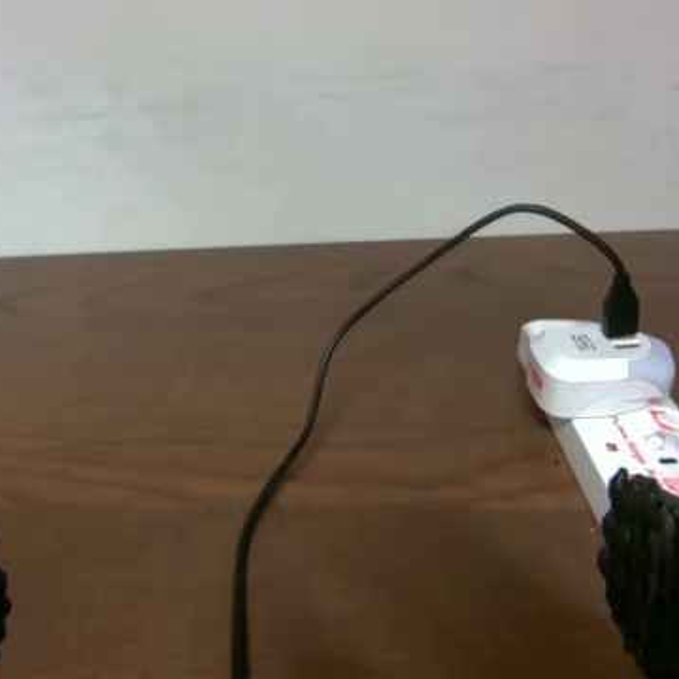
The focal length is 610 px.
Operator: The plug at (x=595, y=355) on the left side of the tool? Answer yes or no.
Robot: no
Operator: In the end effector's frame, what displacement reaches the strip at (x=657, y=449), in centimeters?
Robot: right 18.3cm; down 10.4cm; forward 17.9cm
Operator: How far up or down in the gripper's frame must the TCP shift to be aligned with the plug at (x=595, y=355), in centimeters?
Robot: down 7.0cm
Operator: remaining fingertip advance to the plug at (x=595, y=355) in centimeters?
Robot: about 21.6cm
